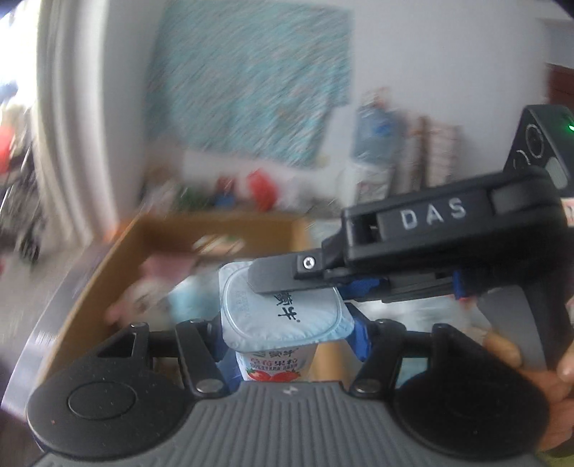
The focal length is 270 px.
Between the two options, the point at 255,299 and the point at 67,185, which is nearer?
the point at 255,299

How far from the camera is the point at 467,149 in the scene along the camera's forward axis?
5.815 ft

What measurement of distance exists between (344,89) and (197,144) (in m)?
1.078

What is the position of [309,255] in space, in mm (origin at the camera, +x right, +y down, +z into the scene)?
(8, 4, 109)

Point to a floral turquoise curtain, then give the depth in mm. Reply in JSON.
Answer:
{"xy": [251, 90], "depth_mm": 1531}

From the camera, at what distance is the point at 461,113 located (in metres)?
1.612

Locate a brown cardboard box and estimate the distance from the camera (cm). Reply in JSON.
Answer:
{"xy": [118, 259], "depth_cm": 35.3}

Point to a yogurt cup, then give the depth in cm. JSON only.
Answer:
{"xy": [283, 316], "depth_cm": 12.2}

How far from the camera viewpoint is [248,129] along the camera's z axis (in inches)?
65.70

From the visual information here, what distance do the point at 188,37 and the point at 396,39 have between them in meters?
1.418

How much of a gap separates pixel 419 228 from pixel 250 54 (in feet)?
6.028

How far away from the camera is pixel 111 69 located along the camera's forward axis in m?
0.951

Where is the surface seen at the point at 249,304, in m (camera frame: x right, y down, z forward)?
(-0.019, 0.027, 0.124)

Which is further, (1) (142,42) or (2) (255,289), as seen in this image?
(1) (142,42)

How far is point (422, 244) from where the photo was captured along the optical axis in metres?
0.064

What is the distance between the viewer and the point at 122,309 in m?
0.283

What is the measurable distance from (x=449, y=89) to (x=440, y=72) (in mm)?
149

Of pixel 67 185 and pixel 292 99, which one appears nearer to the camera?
pixel 67 185

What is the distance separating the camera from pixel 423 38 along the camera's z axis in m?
1.319

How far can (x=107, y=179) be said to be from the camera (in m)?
1.186

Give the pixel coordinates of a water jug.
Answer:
[377,133]
